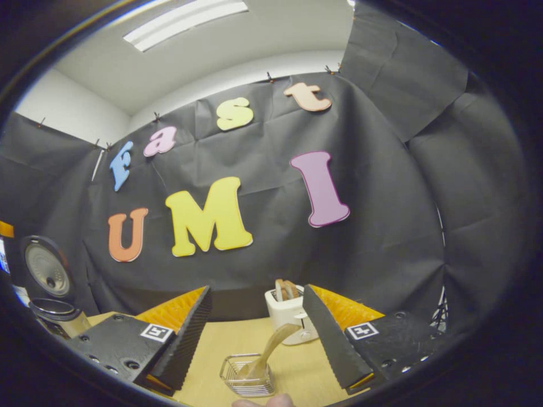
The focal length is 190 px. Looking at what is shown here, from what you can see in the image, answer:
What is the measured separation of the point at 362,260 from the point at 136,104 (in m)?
3.145

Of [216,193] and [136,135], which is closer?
[216,193]

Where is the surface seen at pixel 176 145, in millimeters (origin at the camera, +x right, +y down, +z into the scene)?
(-500, -371, 869)

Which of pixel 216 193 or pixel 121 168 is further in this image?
pixel 121 168

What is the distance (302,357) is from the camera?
28.4cm

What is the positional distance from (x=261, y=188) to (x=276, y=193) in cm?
6.2

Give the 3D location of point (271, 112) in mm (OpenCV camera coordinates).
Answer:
(11, -522, 835)

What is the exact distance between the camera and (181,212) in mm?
712

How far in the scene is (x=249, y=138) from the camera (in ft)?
2.602

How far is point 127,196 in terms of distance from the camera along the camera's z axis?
0.807 meters

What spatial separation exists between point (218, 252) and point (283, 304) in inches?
13.50

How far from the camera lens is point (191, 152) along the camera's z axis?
2.714 ft

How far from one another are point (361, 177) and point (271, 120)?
0.500 metres

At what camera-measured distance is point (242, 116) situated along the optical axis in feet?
2.805

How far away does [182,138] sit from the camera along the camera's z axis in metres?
0.880

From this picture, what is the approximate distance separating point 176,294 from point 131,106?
2863 millimetres

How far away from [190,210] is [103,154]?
3.873 ft

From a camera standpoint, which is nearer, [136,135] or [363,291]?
[363,291]

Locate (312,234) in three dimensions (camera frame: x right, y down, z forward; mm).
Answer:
(141, 117, 612)

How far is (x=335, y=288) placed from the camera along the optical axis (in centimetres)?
58.7

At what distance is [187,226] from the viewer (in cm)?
68.5
